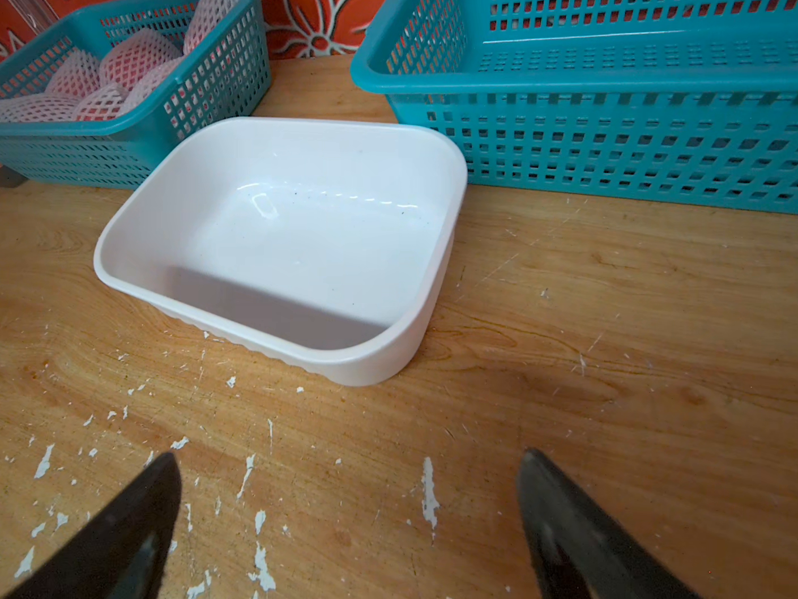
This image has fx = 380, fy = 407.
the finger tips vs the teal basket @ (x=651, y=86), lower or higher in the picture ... Lower.
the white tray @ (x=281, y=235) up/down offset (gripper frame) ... Down 4.5 cm.
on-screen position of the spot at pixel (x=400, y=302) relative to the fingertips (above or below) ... Above.
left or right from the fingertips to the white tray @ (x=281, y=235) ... Left.
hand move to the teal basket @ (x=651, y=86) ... Right 13.5 cm / up 7.4 cm / forward 12.4 cm.
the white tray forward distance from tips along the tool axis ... 23.7 cm.
